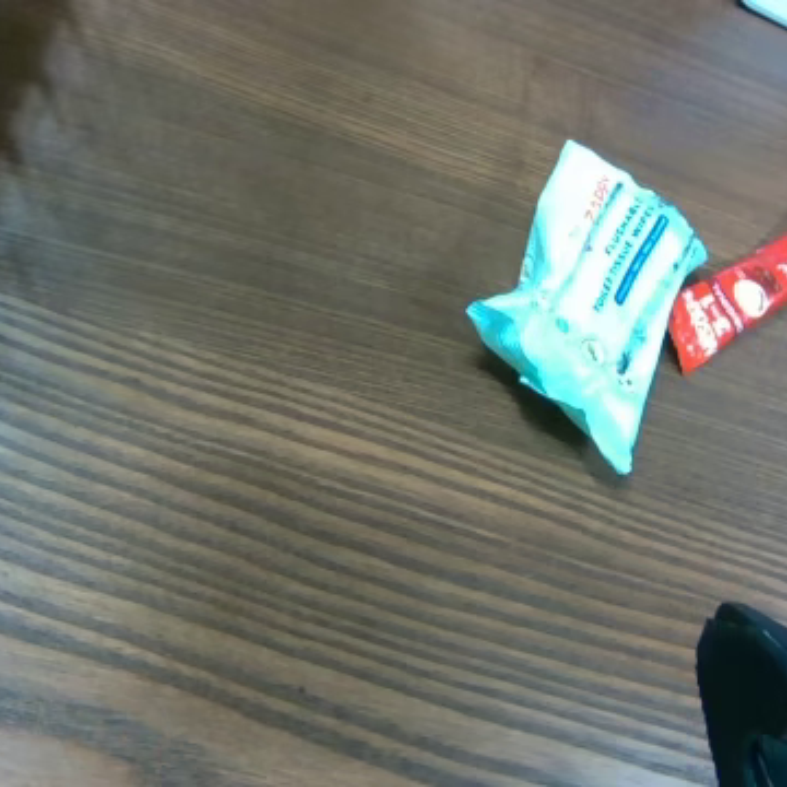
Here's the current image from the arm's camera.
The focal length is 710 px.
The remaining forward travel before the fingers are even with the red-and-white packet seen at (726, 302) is 23 centimeters.
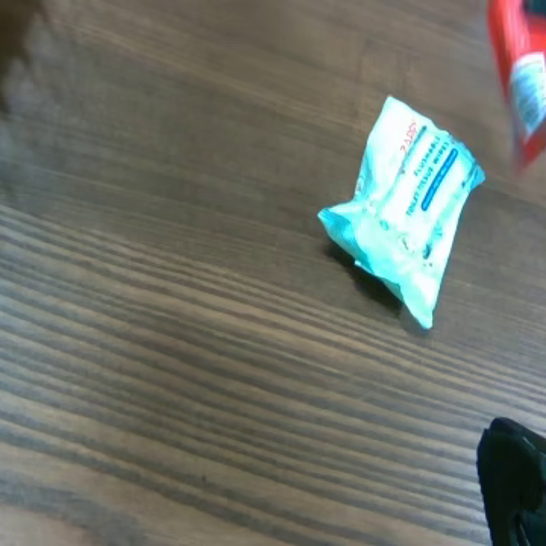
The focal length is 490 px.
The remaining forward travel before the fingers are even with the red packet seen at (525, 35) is 18 centimeters.
